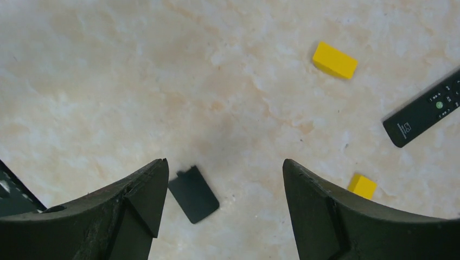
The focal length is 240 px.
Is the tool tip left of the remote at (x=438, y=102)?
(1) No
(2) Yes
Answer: 2
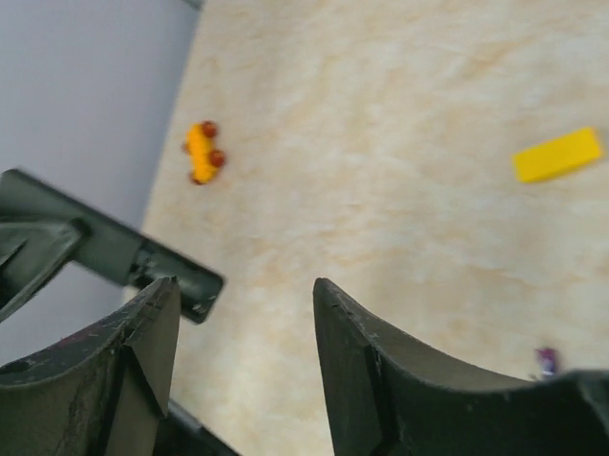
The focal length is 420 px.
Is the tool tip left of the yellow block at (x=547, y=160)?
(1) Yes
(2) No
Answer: 1
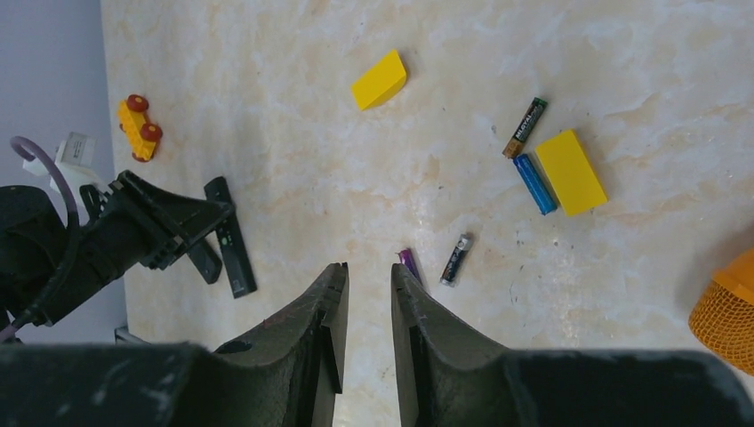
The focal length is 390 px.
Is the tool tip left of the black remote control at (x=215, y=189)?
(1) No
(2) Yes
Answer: 1
